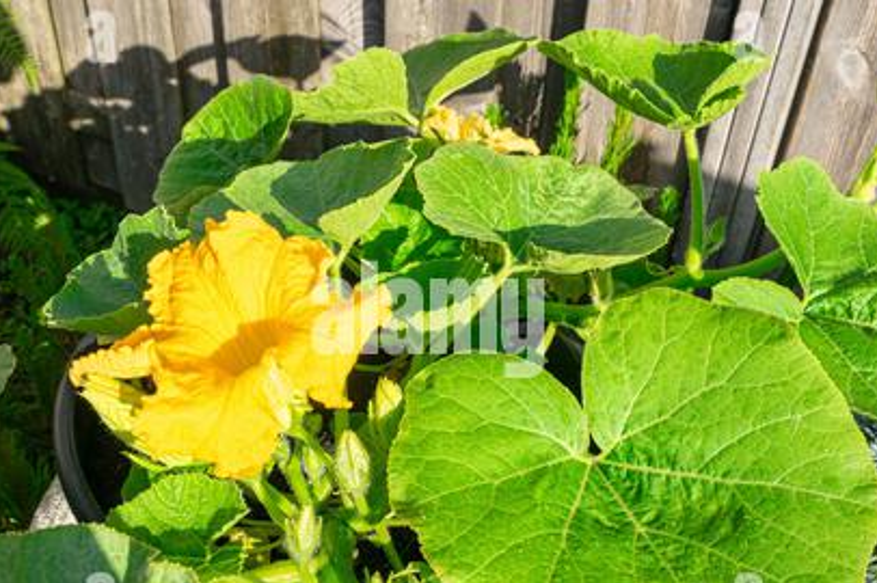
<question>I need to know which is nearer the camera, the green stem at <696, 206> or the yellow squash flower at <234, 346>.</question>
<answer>The yellow squash flower</answer>
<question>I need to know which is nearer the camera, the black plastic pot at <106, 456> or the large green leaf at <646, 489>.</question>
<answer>The large green leaf</answer>
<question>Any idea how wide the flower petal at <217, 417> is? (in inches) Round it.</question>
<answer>2 in</answer>
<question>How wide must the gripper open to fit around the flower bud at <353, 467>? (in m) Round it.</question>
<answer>0.02 m</answer>
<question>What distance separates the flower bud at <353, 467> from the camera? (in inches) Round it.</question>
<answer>35 in</answer>
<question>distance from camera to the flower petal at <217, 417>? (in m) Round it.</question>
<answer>0.83 m</answer>
